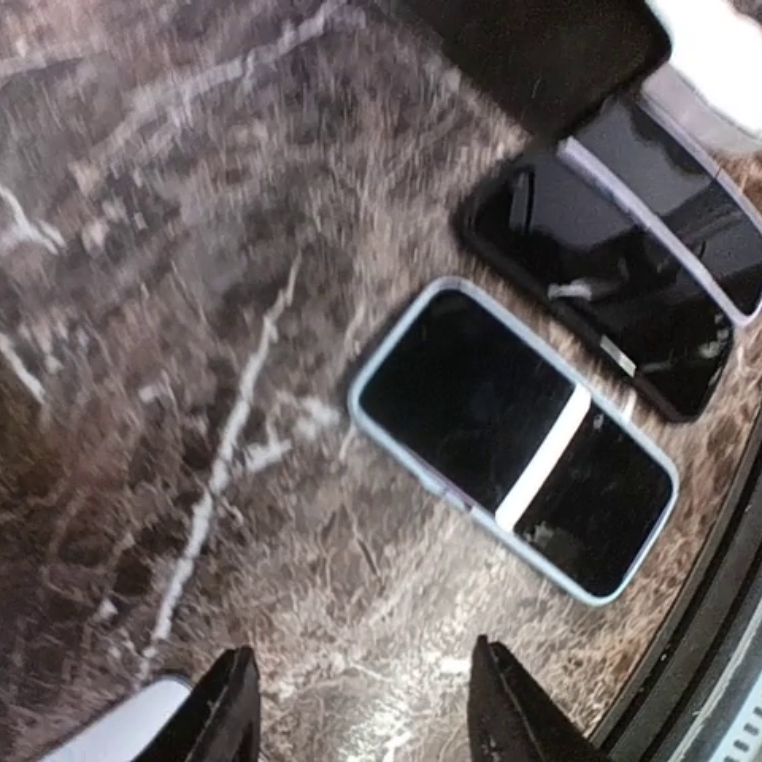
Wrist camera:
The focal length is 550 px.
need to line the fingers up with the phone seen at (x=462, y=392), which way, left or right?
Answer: right
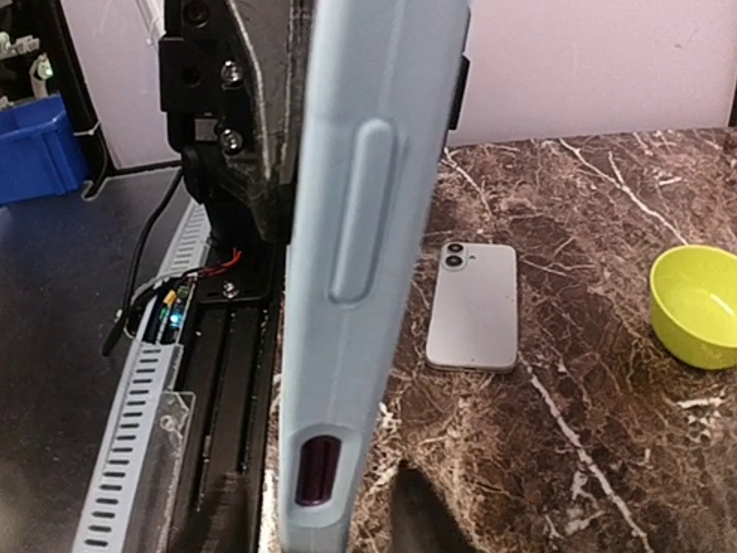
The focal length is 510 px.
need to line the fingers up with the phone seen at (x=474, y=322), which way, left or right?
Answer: right
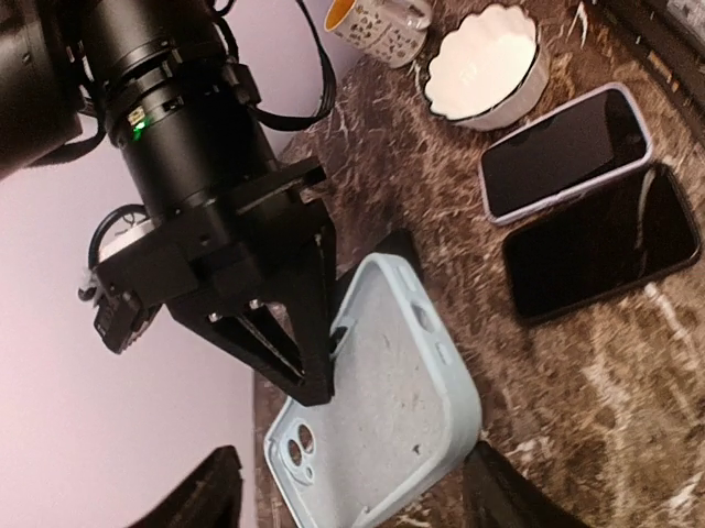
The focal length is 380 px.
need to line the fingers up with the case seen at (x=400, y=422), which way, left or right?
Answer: right
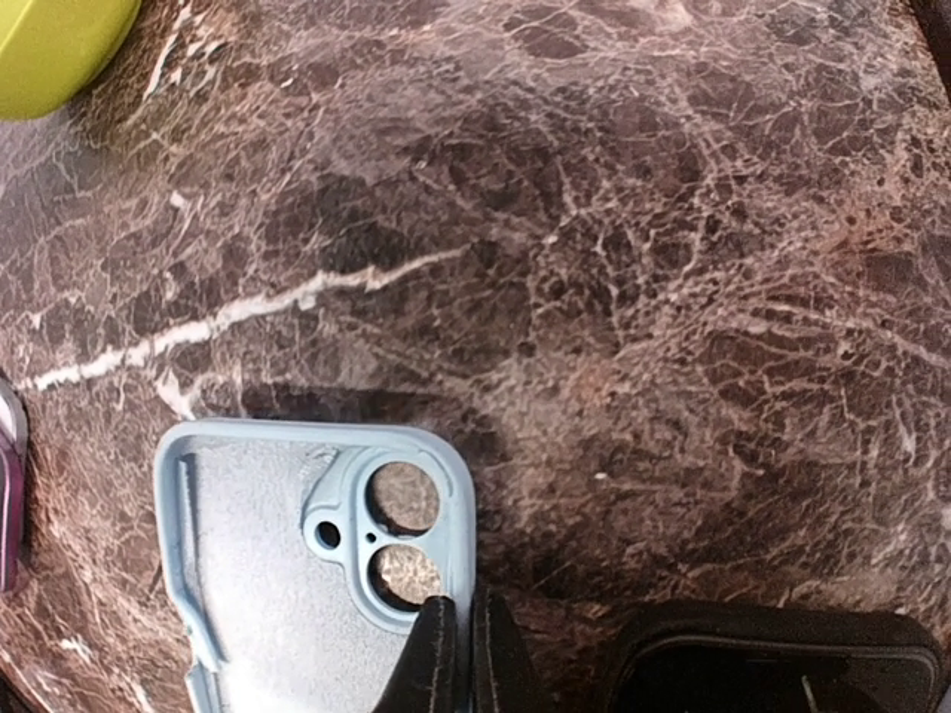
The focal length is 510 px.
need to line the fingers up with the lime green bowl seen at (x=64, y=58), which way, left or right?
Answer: left
